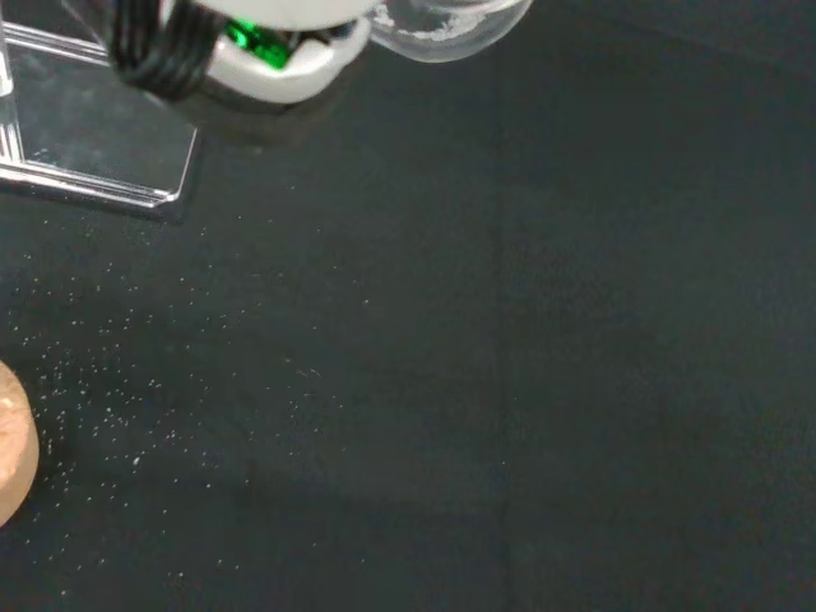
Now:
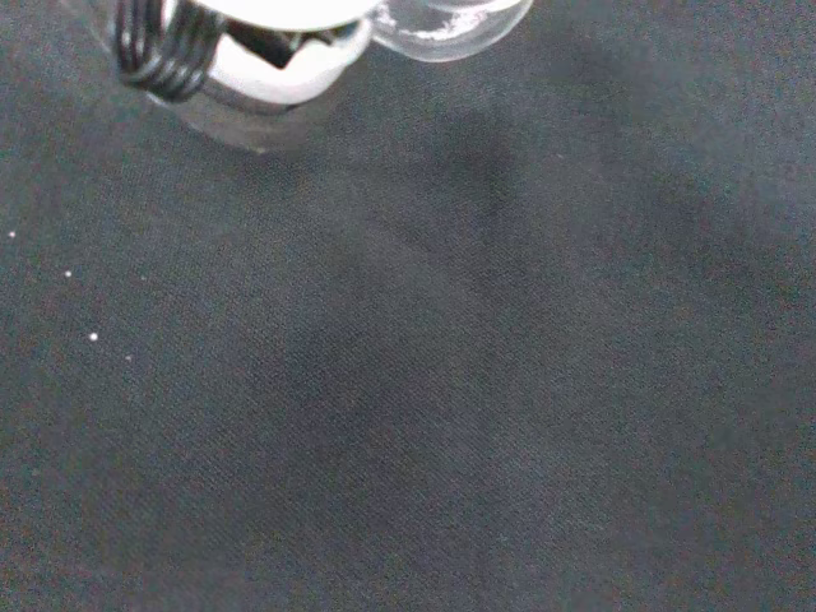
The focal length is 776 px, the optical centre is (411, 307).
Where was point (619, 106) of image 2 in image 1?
[550, 224]
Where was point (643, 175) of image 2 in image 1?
[561, 250]
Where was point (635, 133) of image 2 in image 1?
[558, 235]
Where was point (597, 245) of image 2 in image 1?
[544, 275]
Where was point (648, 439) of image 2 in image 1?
[567, 344]
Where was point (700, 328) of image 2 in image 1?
[587, 307]
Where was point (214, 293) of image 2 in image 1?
[404, 286]
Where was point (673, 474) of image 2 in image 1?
[577, 356]
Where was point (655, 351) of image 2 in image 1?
[569, 314]
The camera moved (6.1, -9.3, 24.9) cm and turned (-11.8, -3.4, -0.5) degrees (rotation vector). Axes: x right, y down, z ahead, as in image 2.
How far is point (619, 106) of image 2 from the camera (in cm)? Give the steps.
Match in image 1: (550, 224)
Lens distortion: small
With the camera's turn undone = (550, 224) rotated by (11.8, 3.4, 0.5) degrees = (607, 56)
Disparity in y = 56 - 106 = -50 px
Pixels from centre = 56 - 307 = -251 px
Depth = (focal length · move down - pixels from centre · move ahead) / disparity = (776 · (-9.3) - (-251) · 24.9) / (-50) = (-7216.8 - (-6249.9)) / (-50) = -966.9 / (-50) = 19.3 cm
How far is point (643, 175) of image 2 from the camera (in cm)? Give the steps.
Match in image 1: (561, 250)
Lens distortion: small
With the camera's turn undone = (561, 250) rotated by (11.8, 3.4, 0.5) degrees = (617, 84)
Disparity in y = 84 - 175 = -91 px
Pixels from centre = 84 - 307 = -223 px
Depth = (focal length · move down - pixels from centre · move ahead) / disparity = (776 · (-9.3) - (-223) · 24.9) / (-91) = (-7216.8 - (-5552.7)) / (-91) = -1664.1 / (-91) = 18.3 cm
